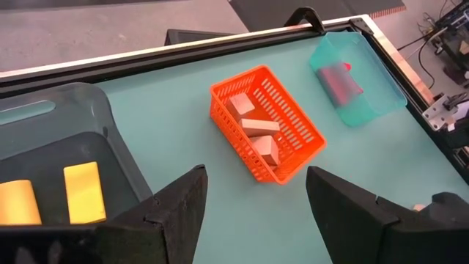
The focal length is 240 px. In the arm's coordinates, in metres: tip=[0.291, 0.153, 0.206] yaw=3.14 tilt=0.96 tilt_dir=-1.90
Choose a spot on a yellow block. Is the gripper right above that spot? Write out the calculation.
Yellow block: pixel (86, 212)
Spot straight below the gripper: (173, 235)
Offset right in the picture: about -0.089 m
Offset up in the picture: about 0.013 m
Picture right, in the arm's axes = (cos(yaw), sin(yaw)) = (cos(3.14), sin(3.14)) = (-1.000, 0.002)
Picture up, in the arm's axes = (-sin(yaw), cos(yaw)) = (-0.002, -1.000)
Move = offset right * picture right + offset up * picture up = -0.089 * (-1.000, 0.002) + 0.013 * (-0.002, -1.000) = (0.089, -0.013) m
Target = tip + move = (0.291, 0.153) + (0.089, -0.013) = (0.380, 0.140) m
Distance to move = sqrt(0.089^2 + (-0.013)^2) = 0.090 m
Lined up (within 0.02 m)? 0.090 >= 0.02, so no
